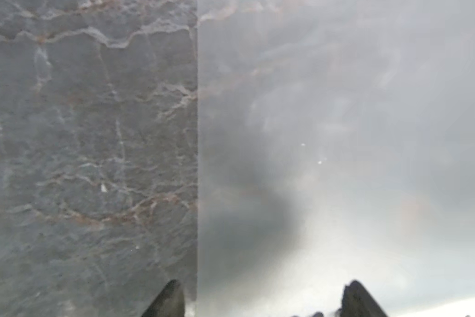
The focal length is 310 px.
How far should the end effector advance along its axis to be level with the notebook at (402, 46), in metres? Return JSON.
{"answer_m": 0.062}
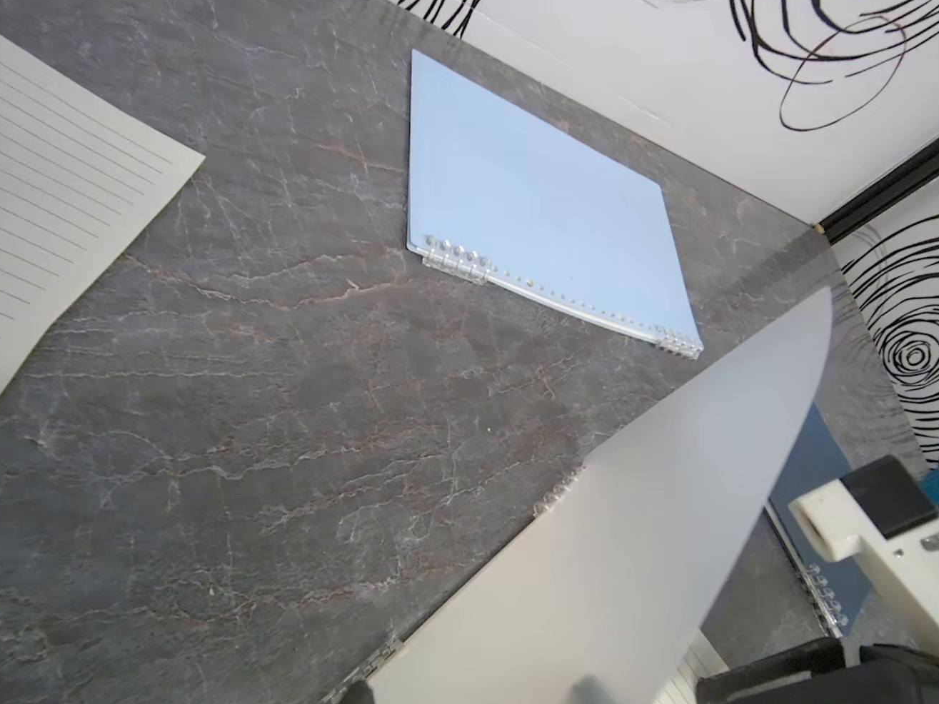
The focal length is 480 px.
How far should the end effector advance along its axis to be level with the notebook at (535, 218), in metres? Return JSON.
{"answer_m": 0.326}
